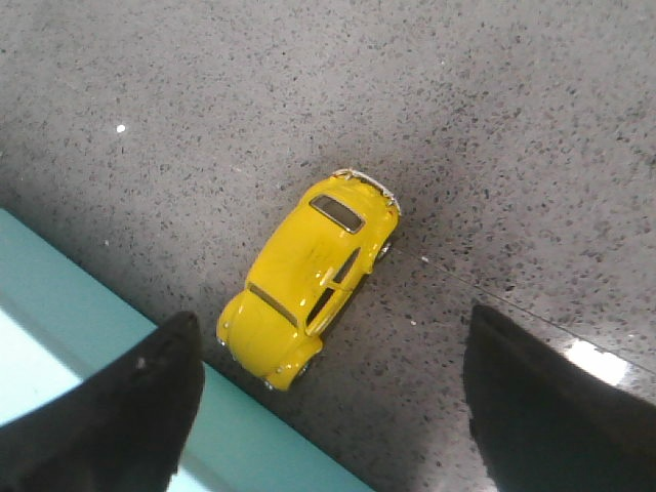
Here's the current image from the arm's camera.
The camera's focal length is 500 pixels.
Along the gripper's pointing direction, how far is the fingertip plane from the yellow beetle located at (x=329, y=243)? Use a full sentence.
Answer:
The approach depth from the fingertips to the yellow beetle located at (x=329, y=243) is about 9.8 cm.
